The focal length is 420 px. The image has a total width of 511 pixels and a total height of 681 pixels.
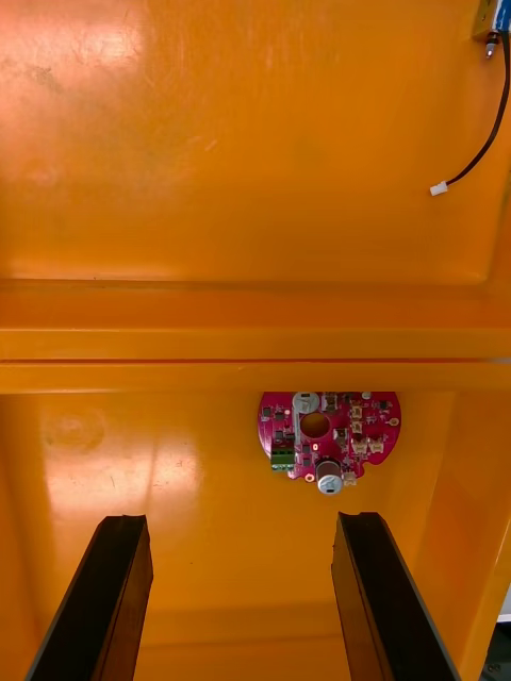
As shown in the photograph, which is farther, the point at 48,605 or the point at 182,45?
the point at 48,605

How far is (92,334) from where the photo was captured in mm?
179

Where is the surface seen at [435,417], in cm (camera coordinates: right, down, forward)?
(13.0, 6.0, 28.4)

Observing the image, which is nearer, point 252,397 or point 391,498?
point 252,397

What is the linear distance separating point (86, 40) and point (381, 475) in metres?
0.313

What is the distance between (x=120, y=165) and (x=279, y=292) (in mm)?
108

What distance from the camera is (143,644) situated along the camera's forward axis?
1.118ft

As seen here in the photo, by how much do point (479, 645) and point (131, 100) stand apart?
1.298 ft

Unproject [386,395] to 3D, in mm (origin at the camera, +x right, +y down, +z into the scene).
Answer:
(89, 41, 262)

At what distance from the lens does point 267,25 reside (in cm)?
20.0

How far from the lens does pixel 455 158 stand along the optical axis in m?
0.228

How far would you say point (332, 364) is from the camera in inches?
7.63

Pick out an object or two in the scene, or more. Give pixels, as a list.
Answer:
- loose cable (439,188)

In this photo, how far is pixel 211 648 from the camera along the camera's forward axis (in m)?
0.346

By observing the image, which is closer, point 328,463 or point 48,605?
point 328,463

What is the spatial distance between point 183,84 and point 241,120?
0.033 meters

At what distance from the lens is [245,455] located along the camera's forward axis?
0.285 metres

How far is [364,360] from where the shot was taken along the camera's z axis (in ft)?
0.639
